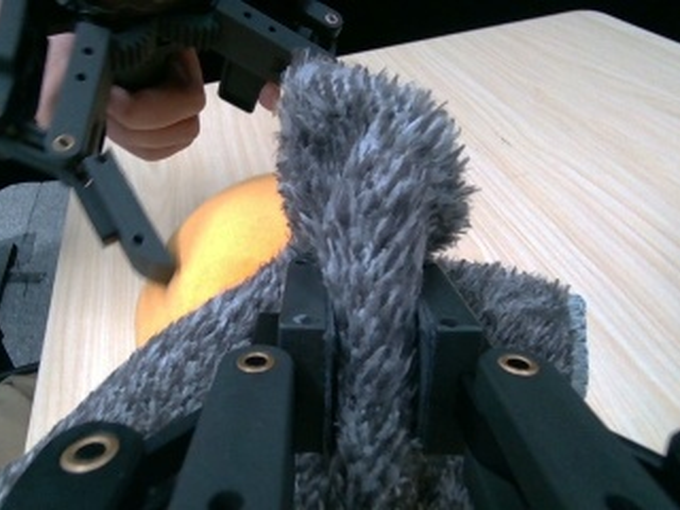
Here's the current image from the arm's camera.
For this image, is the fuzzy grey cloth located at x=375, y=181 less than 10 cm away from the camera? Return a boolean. true
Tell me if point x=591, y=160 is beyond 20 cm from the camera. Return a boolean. true
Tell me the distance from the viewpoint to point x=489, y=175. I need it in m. Looks like 0.345 m.
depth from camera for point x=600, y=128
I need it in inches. Its depth is about 15.1 in.
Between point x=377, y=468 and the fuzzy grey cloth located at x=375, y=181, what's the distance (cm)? 4.9 cm or so.
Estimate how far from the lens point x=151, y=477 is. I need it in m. Roughly 0.060 m from the viewpoint.
